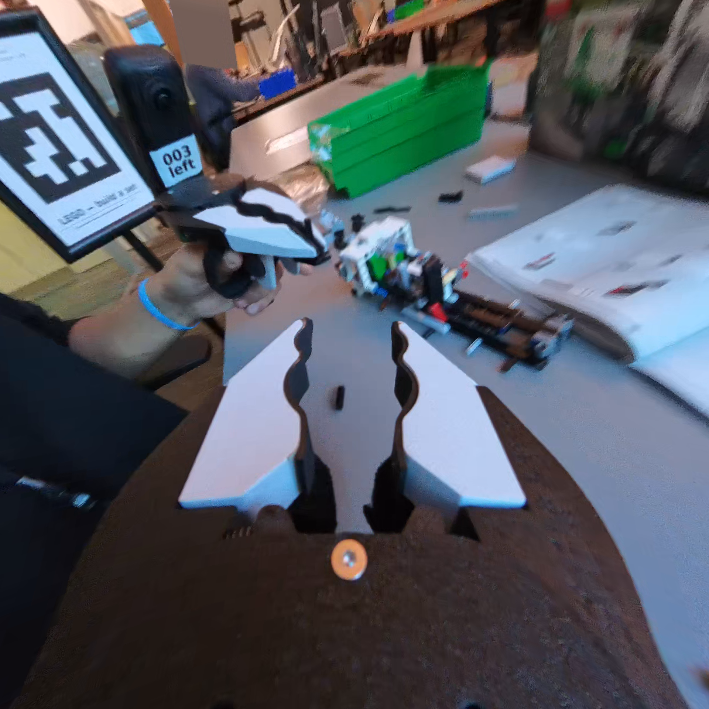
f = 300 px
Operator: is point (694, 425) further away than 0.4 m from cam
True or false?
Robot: false
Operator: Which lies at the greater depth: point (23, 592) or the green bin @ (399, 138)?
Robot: the green bin @ (399, 138)
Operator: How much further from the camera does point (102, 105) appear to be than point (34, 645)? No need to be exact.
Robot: 0.38 m
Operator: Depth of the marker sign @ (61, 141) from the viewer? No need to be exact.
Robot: 0.52 m
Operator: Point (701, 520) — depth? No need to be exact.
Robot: 0.14 m
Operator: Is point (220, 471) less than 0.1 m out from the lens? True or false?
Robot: true
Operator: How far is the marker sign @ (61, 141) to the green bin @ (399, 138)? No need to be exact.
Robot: 0.59 m
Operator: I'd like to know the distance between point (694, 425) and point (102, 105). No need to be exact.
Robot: 0.92 m
